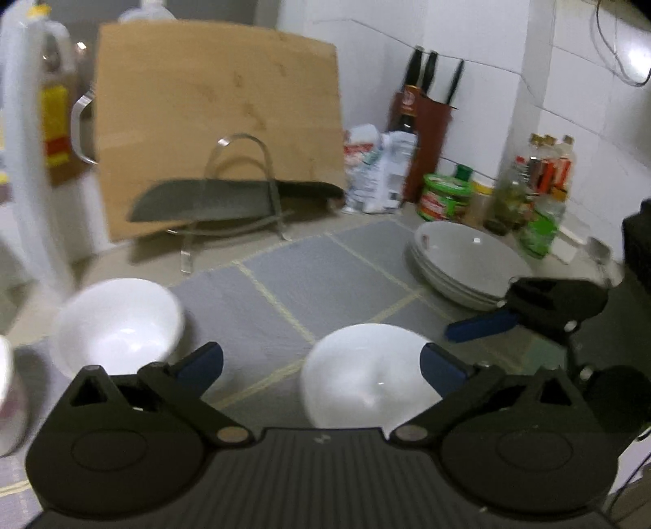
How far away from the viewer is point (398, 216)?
0.538 m

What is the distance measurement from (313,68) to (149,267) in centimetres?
35.5

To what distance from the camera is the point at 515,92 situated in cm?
43.8

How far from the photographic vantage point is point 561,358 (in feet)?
0.903

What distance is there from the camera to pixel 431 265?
1.086 ft

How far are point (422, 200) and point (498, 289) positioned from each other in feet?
0.820

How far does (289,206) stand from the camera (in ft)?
1.293

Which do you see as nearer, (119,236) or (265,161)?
(119,236)

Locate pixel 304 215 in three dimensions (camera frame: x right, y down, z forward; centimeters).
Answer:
(-2.9, -9.4, 48.6)

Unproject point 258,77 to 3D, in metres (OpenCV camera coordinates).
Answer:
(-0.082, -0.248, 0.321)

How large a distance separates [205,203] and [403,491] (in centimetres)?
32.9

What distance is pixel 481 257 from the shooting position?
417 millimetres

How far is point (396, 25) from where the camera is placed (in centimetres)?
46.4

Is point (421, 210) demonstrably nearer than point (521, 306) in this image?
No

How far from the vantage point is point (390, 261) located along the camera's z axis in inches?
15.86

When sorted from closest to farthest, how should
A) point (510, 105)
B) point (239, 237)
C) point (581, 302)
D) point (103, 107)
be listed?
1. point (581, 302)
2. point (103, 107)
3. point (239, 237)
4. point (510, 105)

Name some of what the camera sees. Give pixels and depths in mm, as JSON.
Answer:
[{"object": "knife block", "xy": [427, 143], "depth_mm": 545}]

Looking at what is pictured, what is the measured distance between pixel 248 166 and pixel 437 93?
486 mm
